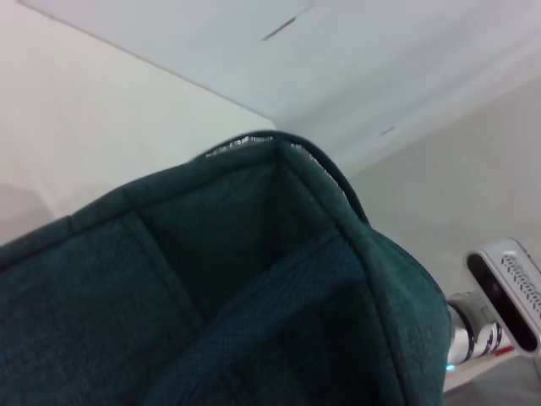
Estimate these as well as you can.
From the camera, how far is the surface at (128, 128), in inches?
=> 18.4
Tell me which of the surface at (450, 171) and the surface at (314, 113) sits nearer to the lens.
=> surface at (314, 113)
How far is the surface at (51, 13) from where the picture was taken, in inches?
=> 17.0
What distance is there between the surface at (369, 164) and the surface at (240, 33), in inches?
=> 37.7
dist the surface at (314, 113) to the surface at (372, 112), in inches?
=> 7.1
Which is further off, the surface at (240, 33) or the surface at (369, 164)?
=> surface at (369, 164)
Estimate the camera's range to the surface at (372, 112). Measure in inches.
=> 40.7
